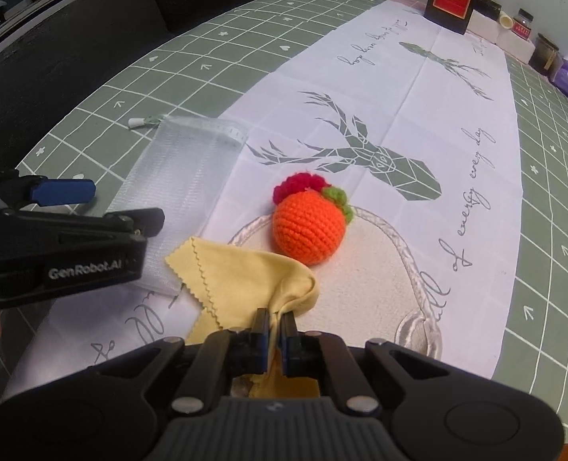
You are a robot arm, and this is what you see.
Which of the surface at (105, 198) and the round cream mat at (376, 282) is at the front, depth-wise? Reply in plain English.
The round cream mat at (376, 282) is nearer the lens.
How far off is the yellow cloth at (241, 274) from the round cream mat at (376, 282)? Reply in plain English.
Roughly 8.4 centimeters in a straight line.
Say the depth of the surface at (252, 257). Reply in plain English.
Estimated at 15.1 centimeters.
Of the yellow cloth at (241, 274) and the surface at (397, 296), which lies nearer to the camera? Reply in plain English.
The yellow cloth at (241, 274) is in front.
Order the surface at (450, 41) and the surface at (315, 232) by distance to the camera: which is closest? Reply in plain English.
It's the surface at (315, 232).
